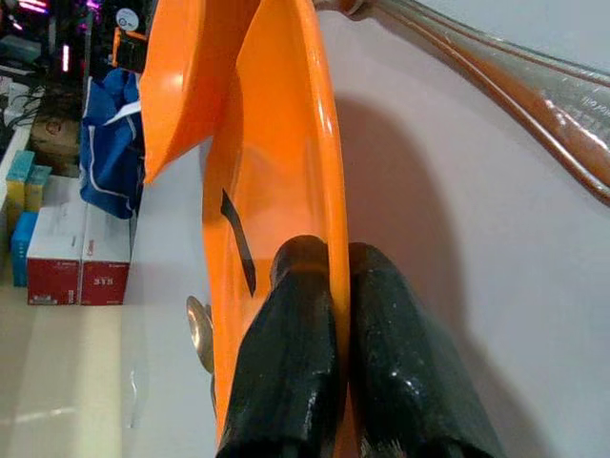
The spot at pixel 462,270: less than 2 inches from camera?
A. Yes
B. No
B. No
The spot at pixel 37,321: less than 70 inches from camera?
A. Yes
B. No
A. Yes
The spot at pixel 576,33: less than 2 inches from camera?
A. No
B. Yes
A. No
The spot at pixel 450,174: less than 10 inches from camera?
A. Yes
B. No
A. Yes
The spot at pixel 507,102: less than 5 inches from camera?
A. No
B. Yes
B. Yes
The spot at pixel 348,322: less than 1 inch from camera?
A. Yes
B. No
B. No
